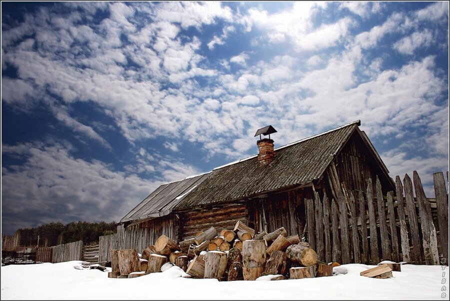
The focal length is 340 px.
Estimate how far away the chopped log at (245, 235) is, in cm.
802.3
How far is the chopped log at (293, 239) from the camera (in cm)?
720.7
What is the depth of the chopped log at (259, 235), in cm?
793.8
